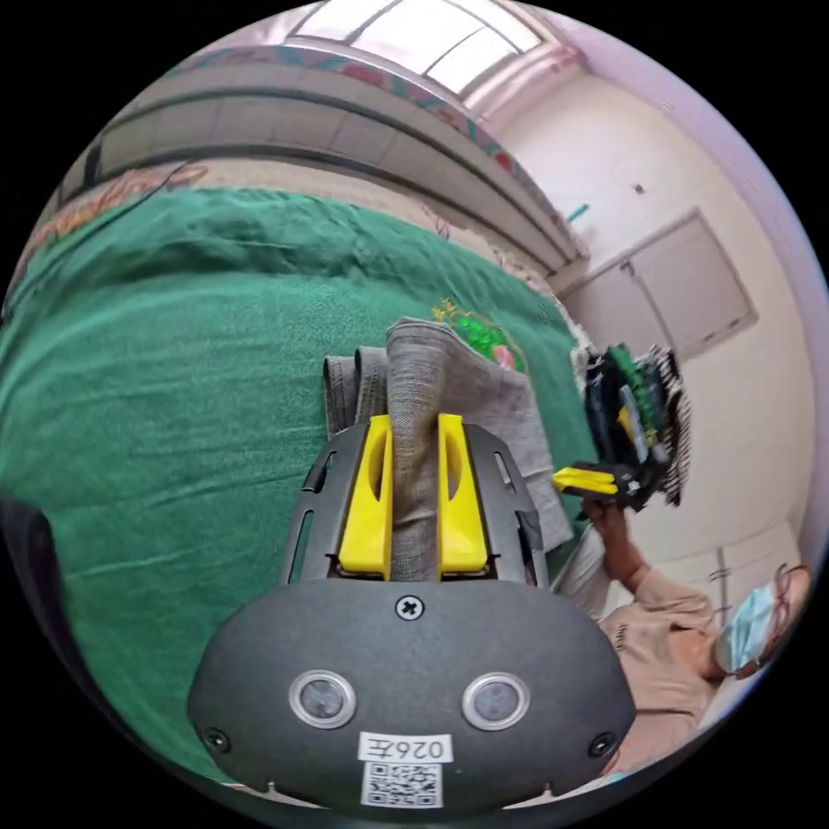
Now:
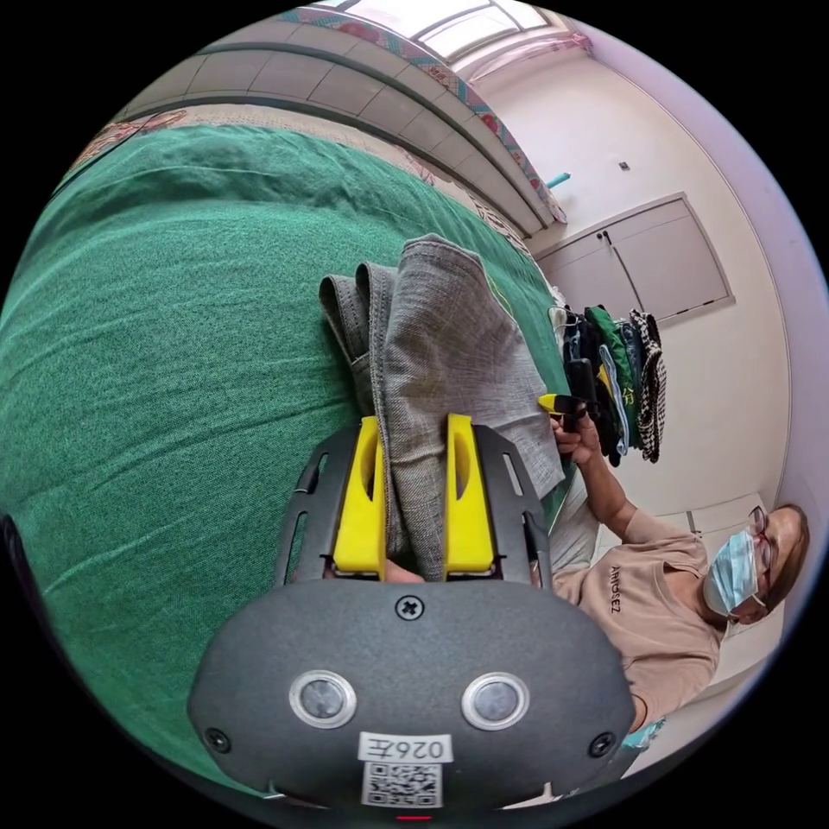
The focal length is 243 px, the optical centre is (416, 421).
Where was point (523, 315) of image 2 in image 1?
[538, 364]
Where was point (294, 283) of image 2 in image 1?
[304, 360]
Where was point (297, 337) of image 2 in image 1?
[305, 408]
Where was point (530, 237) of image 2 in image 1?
[555, 273]
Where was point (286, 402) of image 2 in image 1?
[292, 464]
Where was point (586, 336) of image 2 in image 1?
[607, 377]
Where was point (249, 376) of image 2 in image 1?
[264, 442]
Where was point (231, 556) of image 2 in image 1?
[240, 579]
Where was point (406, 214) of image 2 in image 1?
[416, 275]
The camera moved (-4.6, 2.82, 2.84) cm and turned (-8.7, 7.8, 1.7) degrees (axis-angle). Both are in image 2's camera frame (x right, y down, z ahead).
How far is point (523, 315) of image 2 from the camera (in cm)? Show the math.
Same point in image 1: (538, 364)
Lens distortion: too large to triangulate
Depth: about 60.9 cm
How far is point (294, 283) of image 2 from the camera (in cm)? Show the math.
Same point in image 1: (304, 360)
Lens distortion: too large to triangulate
Depth: about 19.0 cm
